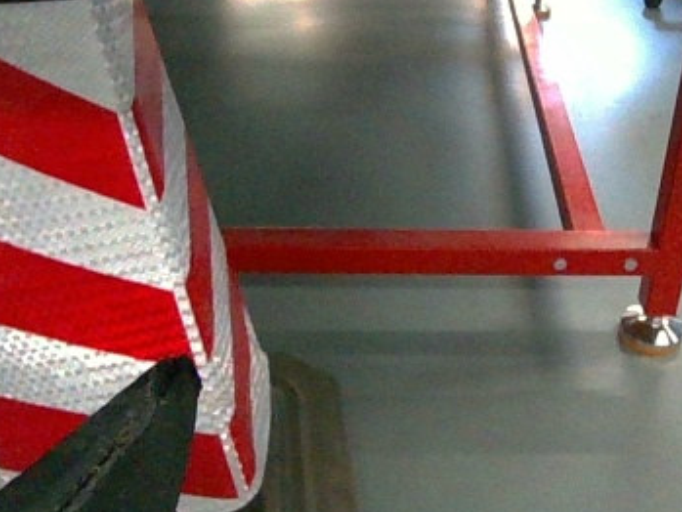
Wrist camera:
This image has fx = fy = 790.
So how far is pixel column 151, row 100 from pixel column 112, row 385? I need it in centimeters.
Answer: 20.9
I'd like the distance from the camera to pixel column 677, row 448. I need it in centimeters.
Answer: 81.0
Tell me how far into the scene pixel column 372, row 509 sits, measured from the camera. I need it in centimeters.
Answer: 78.3
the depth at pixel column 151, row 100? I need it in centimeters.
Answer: 55.3
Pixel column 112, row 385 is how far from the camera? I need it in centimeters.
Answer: 59.9
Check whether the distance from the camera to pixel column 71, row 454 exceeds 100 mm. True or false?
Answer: false
